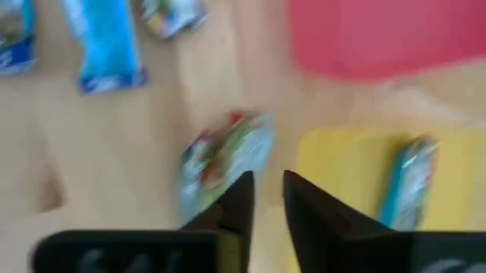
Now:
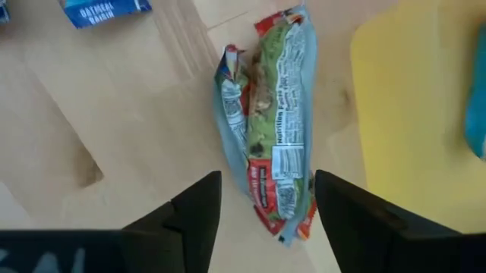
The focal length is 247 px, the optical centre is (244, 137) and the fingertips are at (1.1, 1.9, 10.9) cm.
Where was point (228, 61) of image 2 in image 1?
[198, 146]
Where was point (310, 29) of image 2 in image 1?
[269, 131]
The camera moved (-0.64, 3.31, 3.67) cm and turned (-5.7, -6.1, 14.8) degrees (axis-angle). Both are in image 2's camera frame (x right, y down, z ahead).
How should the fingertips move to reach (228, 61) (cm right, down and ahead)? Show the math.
Match in image 1: (198, 146)
Lens distortion: small
With the camera's turn undone = (198, 146) rotated by (5.7, 6.1, -14.8) degrees = (225, 130)
Shift in y = 130 - 61 = 69 px
Pixels from centre = 130 - 137 = -7 px
Depth = (focal length * move down - pixels from centre * move ahead) / shift = (247 * 3.31 - (-7) * 3.67) / 69 = (817.57 - (-25.69)) / 69 = 843.26 / 69 = 12.2 cm
Right of the camera = (x - centre x) * depth / focal length = (228 - 244) * 12.2 / 247 = -0.8 cm
Down from the camera = (y - centre y) * depth / focal length = (61 - 137) * 12.2 / 247 = -3.8 cm
Offset = (right, down, depth) - fingertips = (-0.8, -3.8, 12.2) - (1.1, 1.9, 10.9) = (-1.9, -5.7, 1.3) cm
Would closing now pinch that exact spot? no
